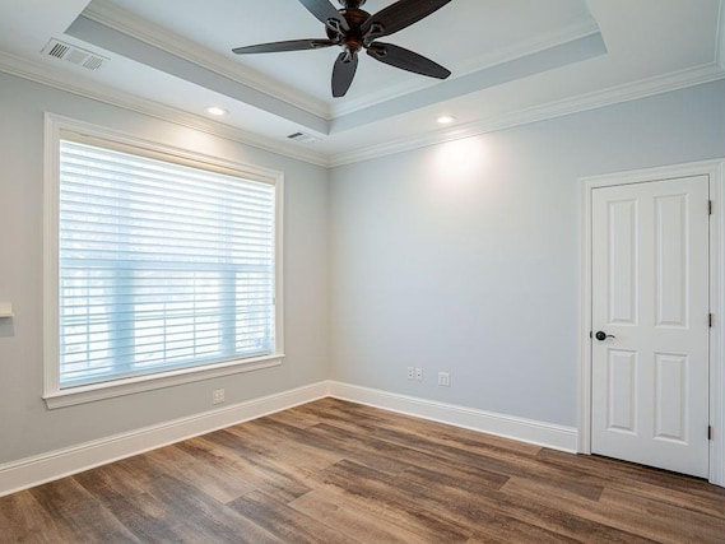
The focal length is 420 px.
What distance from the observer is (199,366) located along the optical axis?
379cm

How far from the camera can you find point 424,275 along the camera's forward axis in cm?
412

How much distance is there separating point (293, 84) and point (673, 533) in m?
3.99

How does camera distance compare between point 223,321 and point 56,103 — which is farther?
point 223,321

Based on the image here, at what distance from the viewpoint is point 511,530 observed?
2.24 metres

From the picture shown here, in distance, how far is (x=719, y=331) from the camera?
264 centimetres

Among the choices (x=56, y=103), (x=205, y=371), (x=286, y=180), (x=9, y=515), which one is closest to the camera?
(x=9, y=515)

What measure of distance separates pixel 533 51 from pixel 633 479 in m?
2.97

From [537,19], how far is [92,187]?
10.7ft

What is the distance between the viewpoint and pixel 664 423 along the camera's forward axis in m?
2.85

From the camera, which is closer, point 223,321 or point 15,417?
point 15,417

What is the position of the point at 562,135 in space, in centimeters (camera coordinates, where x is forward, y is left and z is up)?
(331, -159, 108)

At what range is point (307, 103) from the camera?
392 cm

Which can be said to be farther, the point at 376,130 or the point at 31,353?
the point at 376,130

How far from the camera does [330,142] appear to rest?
436 centimetres

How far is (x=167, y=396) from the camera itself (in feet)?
11.7

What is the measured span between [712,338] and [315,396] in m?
3.62

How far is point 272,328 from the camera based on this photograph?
173 inches

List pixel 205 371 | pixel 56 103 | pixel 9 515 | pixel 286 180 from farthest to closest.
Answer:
pixel 286 180 → pixel 205 371 → pixel 56 103 → pixel 9 515

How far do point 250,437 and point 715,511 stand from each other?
10.6 feet

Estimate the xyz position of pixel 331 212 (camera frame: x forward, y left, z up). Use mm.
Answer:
(4929, 350, 693)

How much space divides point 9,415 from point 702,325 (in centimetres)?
451

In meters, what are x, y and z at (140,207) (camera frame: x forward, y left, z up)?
(3.42, 1.75, 0.51)
